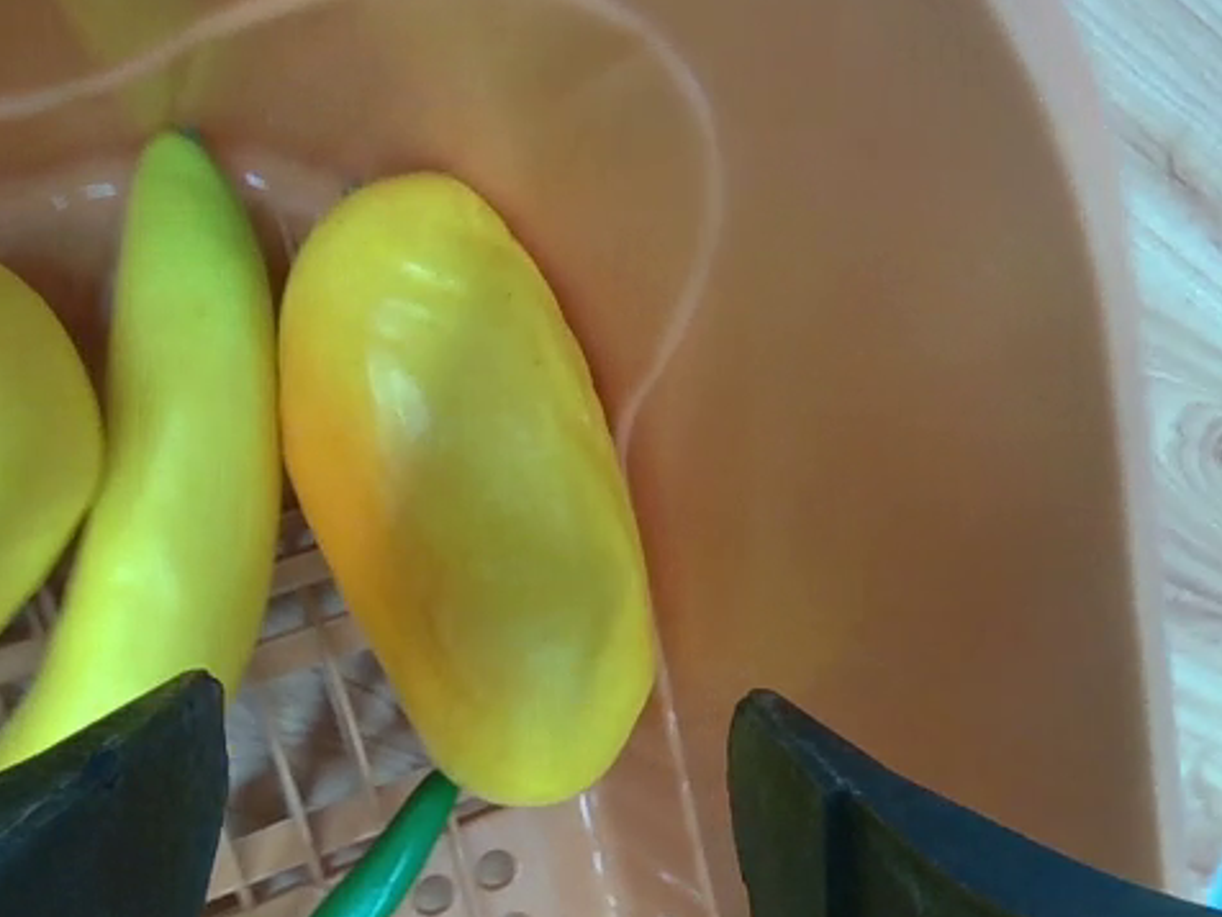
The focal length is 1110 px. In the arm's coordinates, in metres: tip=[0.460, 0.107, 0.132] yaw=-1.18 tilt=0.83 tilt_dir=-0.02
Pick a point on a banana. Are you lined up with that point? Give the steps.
Banana: at (170, 579)
Going straight down, the gripper lands at: (376, 643)
Error right in the picture ≈ -0.034 m
Error up in the picture ≈ 0.014 m
Picture right, in the arm's axes = (cos(yaw), sin(yaw)) = (cos(-1.18), sin(-1.18)) = (0.381, -0.925)
Picture up, in the arm's axes = (-sin(yaw), cos(yaw)) = (0.925, 0.381)
Move = error right × picture right + error up × picture up = -0.034 × (0.381, -0.925) + 0.014 × (0.925, 0.381) = (0.000, 0.037) m
Goal = tip + move = (0.460, 0.107) + (0.000, 0.037) = (0.460, 0.144) m
Distance to move = √(0.000² + 0.037²) = 0.037 m
Lined up (within 0.02 m)? 0.037 ≥ 0.02, so no
